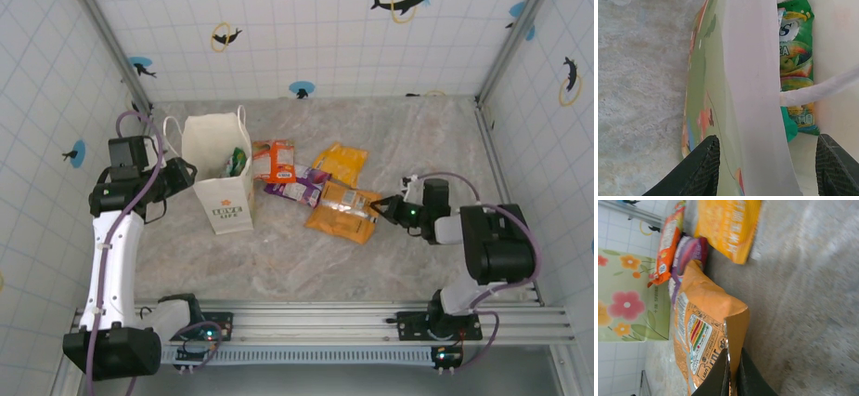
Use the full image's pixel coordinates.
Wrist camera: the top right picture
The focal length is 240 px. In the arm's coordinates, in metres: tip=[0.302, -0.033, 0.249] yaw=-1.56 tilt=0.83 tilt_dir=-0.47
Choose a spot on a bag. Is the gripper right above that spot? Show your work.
Bag: at (753, 38)
Spot straight below the gripper: (768, 147)
Offset right in the image ≈ -0.010 m
Offset up in the image ≈ 0.041 m
Image right, in the arm's axes = (cos(yaw), sin(yaw)) = (cos(-1.56), sin(-1.56)) = (0.011, -1.000)
Image up, in the arm's axes = (-sin(yaw), cos(yaw)) = (1.000, 0.011)
Move = offset right × image right + offset up × image up = -0.010 × (0.011, -1.000) + 0.041 × (1.000, 0.011) = (0.041, 0.010) m
Target = tip + move = (0.302, -0.033) + (0.041, 0.010) = (0.343, -0.023) m
Length of the move = √(0.041² + 0.010²) = 0.042 m
Lined up (within 0.02 m)? 0.042 ≥ 0.02, so no
